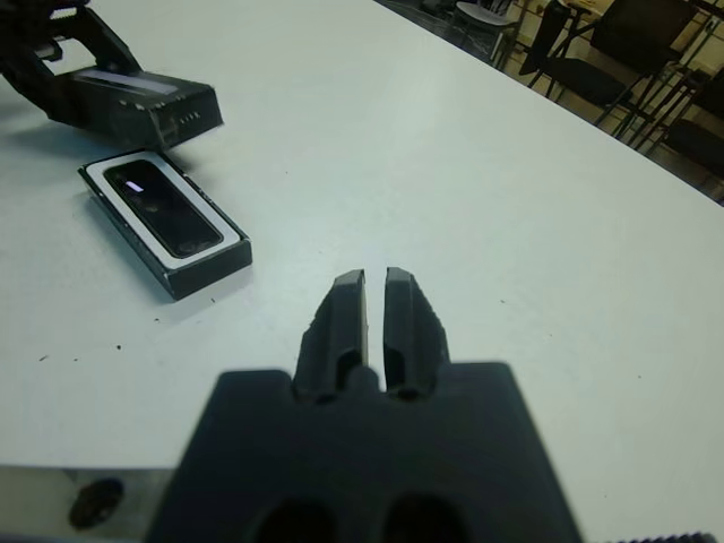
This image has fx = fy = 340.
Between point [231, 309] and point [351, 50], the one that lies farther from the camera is point [351, 50].
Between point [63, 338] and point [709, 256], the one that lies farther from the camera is point [709, 256].
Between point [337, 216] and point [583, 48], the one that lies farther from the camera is point [583, 48].
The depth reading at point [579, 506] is 16.8 centimeters.
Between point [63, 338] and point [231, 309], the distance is 7.8 centimeters.
